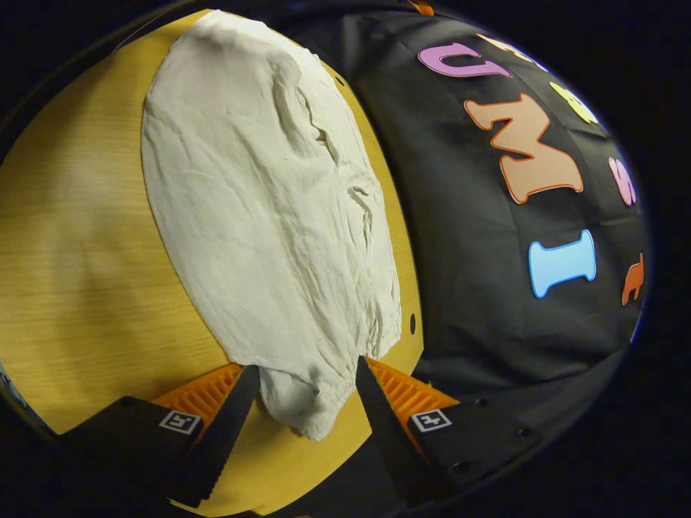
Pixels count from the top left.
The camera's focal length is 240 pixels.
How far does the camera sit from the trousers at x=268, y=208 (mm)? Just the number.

155

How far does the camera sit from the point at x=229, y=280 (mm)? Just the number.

124

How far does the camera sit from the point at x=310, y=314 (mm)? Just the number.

174

